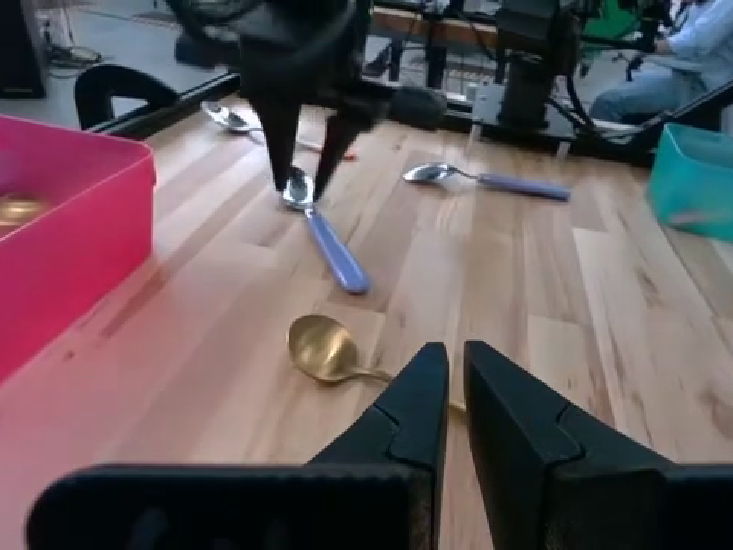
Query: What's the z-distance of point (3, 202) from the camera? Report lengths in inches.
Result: 12.8in
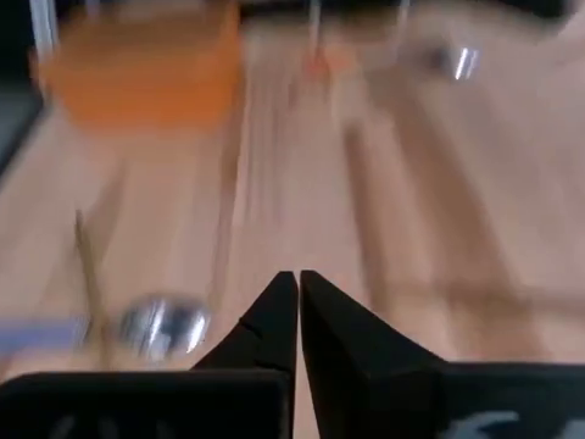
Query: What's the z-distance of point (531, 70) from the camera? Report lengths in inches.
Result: 15.0in
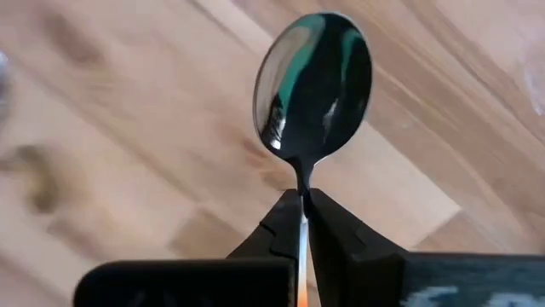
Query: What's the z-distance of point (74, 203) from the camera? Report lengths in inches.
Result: 6.6in
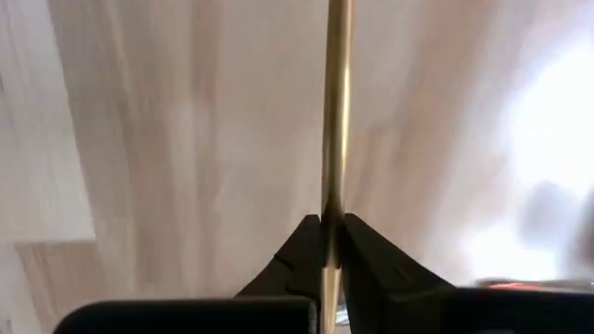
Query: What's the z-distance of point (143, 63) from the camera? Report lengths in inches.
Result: 5.1in
